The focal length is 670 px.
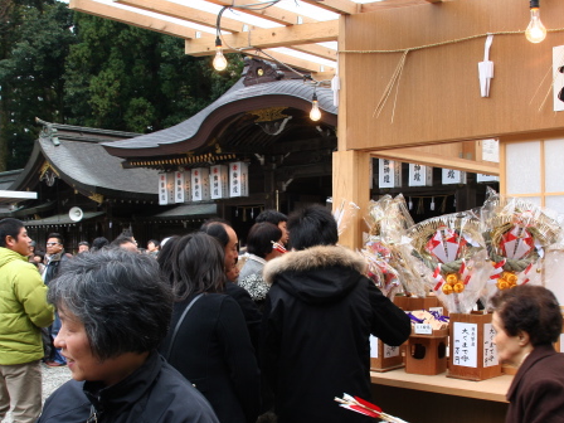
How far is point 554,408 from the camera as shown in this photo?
7.24 ft

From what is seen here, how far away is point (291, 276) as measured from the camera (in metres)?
3.50

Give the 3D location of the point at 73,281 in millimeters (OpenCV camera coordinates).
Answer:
(-542, 182, 1735)

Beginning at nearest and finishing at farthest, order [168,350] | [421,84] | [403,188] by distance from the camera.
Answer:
[168,350] < [421,84] < [403,188]

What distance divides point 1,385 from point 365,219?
10.1 ft

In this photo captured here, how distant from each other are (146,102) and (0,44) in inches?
402

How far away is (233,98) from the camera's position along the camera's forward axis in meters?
10.6

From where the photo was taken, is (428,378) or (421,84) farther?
(421,84)

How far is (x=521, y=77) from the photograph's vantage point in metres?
4.39

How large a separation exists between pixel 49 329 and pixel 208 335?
7.96 metres

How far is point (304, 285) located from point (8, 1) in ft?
91.2

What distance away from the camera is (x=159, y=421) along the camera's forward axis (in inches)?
63.9

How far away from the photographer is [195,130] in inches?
474

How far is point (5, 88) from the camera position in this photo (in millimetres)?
28946

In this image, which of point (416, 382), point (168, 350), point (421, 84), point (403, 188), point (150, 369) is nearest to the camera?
point (150, 369)

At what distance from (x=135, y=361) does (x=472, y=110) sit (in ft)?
11.4

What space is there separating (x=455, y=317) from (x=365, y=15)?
242 cm

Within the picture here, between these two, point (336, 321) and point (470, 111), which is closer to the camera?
point (336, 321)

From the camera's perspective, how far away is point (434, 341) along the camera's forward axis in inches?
160

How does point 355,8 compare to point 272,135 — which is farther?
point 272,135

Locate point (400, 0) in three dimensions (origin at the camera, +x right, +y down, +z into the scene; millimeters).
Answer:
(866, -1533, 4956)

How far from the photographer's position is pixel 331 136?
1159cm

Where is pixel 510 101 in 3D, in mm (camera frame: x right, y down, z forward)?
(1502, -722, 4451)
